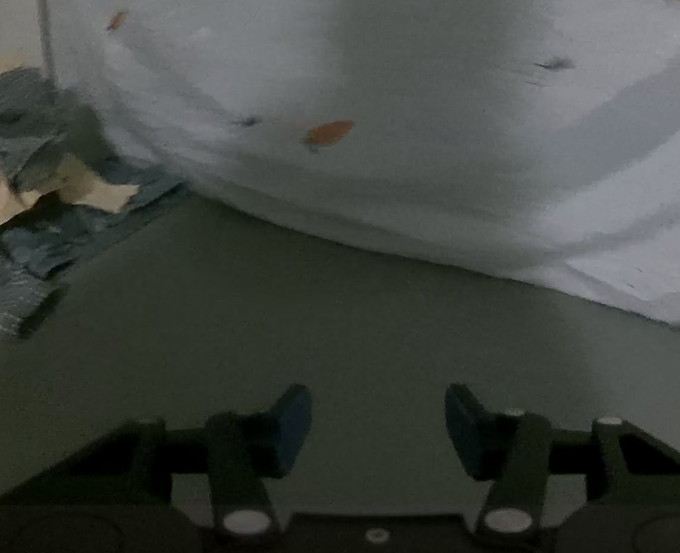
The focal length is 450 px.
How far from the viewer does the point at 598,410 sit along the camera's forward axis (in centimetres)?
38.0

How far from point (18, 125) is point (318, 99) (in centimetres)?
44.7

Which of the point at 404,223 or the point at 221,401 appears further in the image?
the point at 404,223

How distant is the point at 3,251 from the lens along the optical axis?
0.484 m

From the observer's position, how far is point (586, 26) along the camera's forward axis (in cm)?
36.8

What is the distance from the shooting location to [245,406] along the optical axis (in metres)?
0.379

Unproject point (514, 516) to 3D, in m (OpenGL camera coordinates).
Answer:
(0.024, -0.035, -0.053)

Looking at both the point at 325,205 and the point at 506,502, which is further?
the point at 325,205

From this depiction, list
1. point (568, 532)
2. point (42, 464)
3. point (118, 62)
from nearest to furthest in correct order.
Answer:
point (568, 532)
point (42, 464)
point (118, 62)

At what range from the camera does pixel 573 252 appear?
0.481 m

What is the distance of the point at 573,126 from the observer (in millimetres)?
422

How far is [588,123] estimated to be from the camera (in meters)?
0.414

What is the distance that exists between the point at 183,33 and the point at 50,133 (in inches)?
9.79

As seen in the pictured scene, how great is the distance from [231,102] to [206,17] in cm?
14.0

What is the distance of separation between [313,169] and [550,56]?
0.331 metres

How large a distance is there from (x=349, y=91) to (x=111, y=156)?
519mm

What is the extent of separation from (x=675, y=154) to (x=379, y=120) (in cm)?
35.8

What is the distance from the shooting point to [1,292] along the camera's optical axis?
46.2cm

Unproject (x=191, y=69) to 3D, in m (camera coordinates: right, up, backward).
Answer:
(-0.229, 0.310, -0.596)

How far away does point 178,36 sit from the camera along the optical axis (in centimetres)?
58.1

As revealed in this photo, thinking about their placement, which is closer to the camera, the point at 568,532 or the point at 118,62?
the point at 568,532

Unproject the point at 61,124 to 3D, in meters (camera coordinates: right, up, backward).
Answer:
(-0.434, 0.232, -0.559)

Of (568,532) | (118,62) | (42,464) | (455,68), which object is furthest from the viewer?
(118,62)
